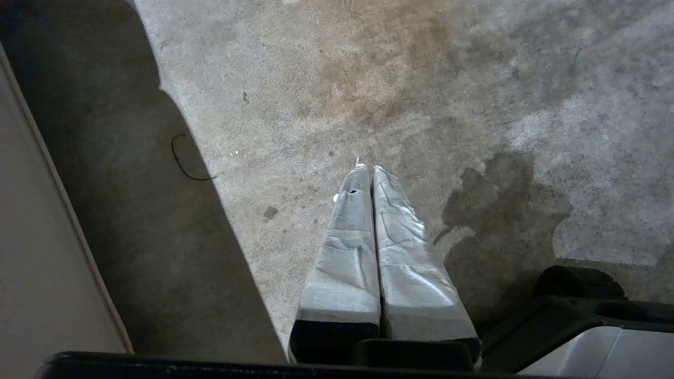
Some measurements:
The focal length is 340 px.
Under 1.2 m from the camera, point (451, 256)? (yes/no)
Yes
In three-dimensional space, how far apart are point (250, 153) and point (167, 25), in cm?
Point (250, 153) and point (167, 25) are 24.8 cm apart.
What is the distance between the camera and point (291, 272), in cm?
Along the camera's viewing axis, point (291, 272) is 56.2 cm out.
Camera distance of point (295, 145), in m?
The estimated depth of point (295, 145) from the camera is 0.550 m.
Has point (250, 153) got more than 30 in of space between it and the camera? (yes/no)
No
